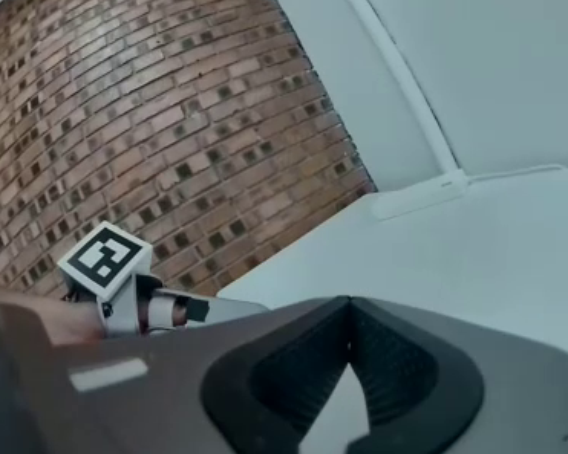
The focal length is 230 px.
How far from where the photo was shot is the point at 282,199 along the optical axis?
0.80 metres

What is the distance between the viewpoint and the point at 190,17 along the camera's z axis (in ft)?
2.19

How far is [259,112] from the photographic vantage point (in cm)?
74.8

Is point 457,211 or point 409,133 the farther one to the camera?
point 409,133

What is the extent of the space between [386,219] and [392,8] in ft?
1.56

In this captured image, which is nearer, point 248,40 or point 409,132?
point 409,132

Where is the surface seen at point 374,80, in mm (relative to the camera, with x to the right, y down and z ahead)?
(220, -384, 491)

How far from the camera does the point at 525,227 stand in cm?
18.9

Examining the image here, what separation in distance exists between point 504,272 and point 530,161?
0.26 meters

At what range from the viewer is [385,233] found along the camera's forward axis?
44.2 centimetres

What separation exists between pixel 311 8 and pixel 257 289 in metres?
0.84

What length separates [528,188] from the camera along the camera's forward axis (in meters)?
0.22

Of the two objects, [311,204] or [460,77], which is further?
[311,204]

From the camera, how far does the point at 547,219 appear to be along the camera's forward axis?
16.5 centimetres

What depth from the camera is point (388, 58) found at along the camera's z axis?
0.39 m

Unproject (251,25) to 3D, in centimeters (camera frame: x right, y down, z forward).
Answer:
(-17.2, -74.2, 69.7)

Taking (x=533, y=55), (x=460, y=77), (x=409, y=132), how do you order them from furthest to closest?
(x=409, y=132)
(x=460, y=77)
(x=533, y=55)

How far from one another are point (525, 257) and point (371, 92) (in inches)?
22.11

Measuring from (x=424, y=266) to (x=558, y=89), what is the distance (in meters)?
0.34

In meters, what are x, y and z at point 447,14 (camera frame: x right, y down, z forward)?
(0.257, -0.361, 0.221)

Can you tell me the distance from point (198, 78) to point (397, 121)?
67.5 centimetres

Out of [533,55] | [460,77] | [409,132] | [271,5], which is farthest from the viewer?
[271,5]

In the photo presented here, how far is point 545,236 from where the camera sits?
15.6cm
